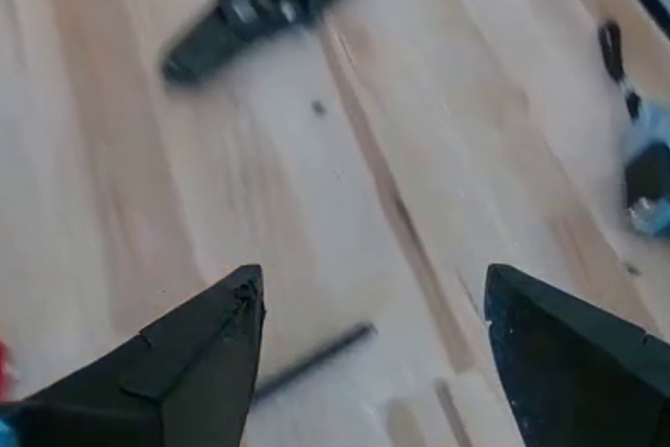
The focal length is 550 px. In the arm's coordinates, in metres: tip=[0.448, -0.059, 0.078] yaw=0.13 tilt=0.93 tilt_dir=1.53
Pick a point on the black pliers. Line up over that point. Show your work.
Black pliers: pixel (262, 5)
Where the gripper would land: (304, 390)
Error right in the image ≈ -0.027 m
Error up in the image ≈ 0.162 m
Image right, in the arm's axes = (cos(yaw), sin(yaw)) = (cos(0.13), sin(0.13)) = (0.992, 0.130)
Image up, in the arm's axes = (-sin(yaw), cos(yaw)) = (-0.130, 0.992)
Move = error right * image right + error up * image up = -0.027 * (0.992, 0.130) + 0.162 * (-0.130, 0.992) = (-0.048, 0.157) m
Target = tip + move = (0.448, -0.059) + (-0.048, 0.157) = (0.400, 0.098) m
Length of the move = sqrt((-0.048)^2 + 0.157^2) = 0.164 m
Lined up already (within 0.02 m)? 0.164 >= 0.02, so no
